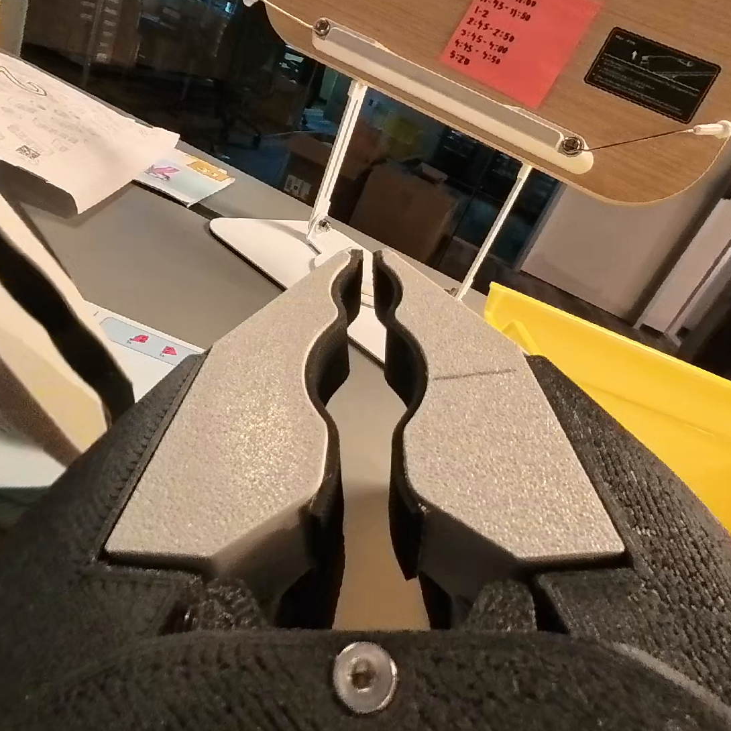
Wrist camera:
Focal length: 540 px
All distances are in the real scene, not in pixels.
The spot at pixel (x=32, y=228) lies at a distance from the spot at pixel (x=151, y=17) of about 441 centimeters.
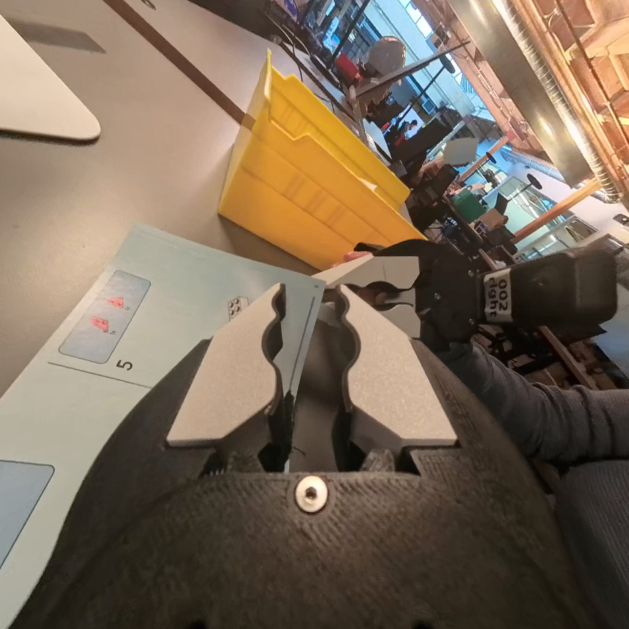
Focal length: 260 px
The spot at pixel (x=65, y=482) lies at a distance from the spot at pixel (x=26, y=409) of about 3 centimeters.
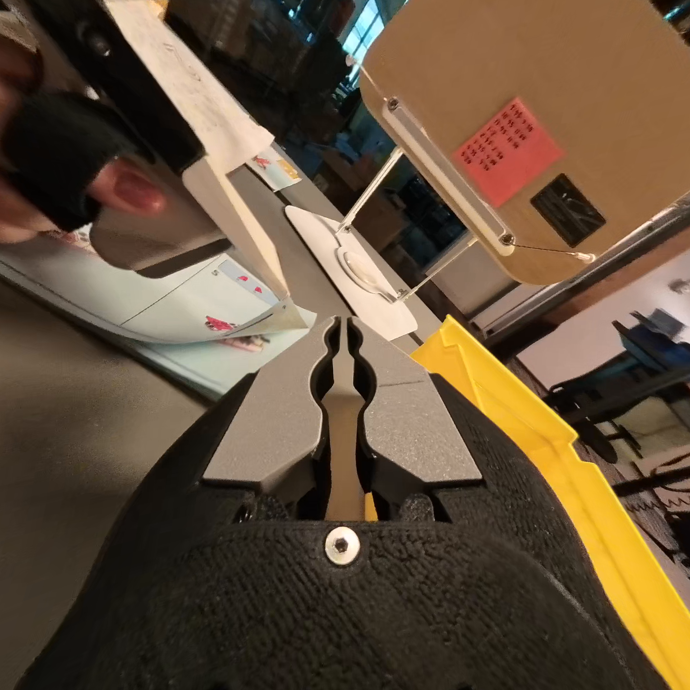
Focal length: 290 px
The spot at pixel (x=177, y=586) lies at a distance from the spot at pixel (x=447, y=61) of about 45 centimeters.
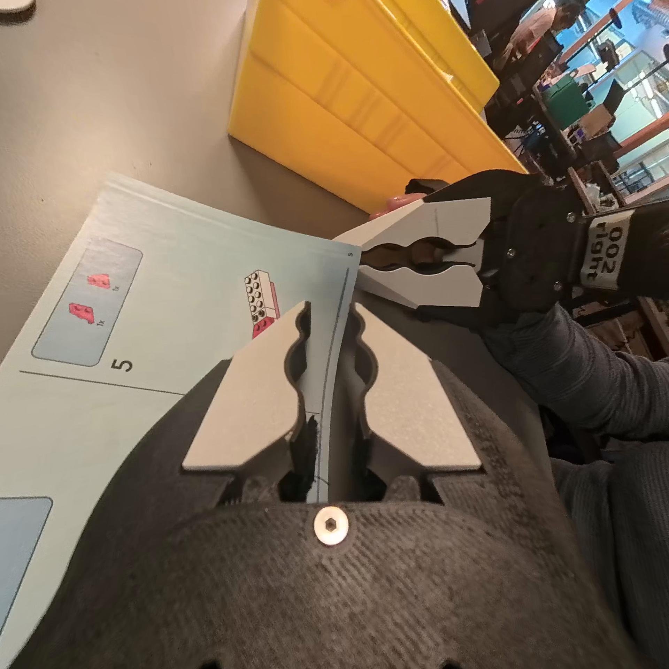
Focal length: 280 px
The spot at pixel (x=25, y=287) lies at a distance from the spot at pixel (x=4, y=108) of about 8 centimeters.
